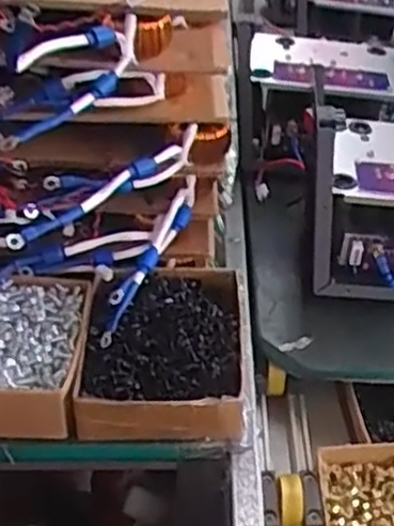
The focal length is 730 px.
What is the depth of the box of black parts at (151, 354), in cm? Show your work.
Endpoints: (80, 371), (251, 371)
Real size ≈ 14.9 cm
Apparent size = 251 − 80 = 171 px
Depth = focal length × real size / apparent size = 730 × 14.9 / 171 = 63.6 cm
